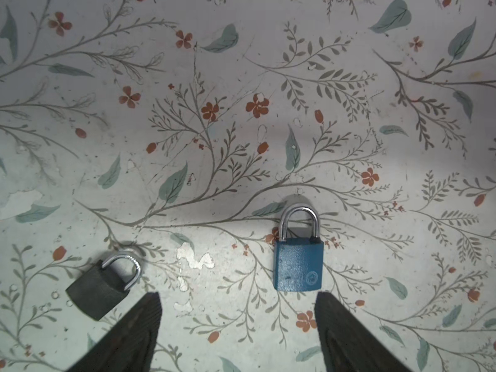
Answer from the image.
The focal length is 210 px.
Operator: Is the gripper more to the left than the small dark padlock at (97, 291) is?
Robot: no
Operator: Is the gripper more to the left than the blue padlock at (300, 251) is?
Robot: yes
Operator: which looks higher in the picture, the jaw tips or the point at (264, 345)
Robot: the jaw tips
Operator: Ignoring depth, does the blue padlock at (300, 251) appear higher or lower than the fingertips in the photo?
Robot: higher
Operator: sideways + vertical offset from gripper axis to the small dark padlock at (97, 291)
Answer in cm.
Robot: left 10 cm / down 4 cm
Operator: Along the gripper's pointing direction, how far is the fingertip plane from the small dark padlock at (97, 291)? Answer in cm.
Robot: about 4 cm
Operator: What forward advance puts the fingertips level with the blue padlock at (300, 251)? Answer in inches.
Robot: about 2 in
